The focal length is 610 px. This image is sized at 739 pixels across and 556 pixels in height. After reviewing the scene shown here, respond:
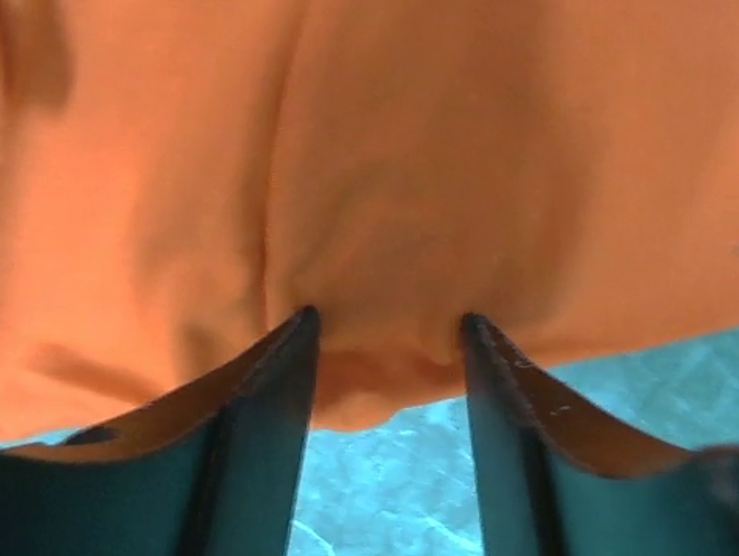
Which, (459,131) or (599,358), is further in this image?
(599,358)

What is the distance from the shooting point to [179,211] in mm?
132

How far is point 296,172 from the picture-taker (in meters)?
0.12

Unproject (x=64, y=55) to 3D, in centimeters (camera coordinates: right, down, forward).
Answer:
(-5.7, -4.2, 11.5)

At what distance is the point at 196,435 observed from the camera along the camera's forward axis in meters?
0.07

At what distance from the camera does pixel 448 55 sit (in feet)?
0.36

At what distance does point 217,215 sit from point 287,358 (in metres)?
0.04

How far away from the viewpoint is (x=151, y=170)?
0.424 ft

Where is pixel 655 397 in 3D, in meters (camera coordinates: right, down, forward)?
(0.078, 0.033, 0.162)

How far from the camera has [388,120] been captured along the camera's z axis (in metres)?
0.12

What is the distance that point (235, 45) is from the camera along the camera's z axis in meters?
0.11

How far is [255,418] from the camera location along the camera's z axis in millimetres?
90

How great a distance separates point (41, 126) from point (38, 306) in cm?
4.8

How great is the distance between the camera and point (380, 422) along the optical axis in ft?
0.52

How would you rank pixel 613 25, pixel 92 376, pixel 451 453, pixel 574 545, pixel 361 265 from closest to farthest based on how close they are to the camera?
pixel 574 545 < pixel 613 25 < pixel 361 265 < pixel 92 376 < pixel 451 453

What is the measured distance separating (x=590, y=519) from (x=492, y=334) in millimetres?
79

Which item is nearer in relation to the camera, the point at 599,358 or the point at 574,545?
the point at 574,545

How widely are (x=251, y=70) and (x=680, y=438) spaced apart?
15.2 cm

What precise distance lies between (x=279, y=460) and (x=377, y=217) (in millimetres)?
53

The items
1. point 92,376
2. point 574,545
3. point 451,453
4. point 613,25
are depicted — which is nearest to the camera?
point 574,545

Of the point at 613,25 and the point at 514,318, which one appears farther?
the point at 514,318

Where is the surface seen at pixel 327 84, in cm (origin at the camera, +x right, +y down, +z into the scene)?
(-0.8, -3.6, 11.4)

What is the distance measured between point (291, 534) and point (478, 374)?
0.14 metres
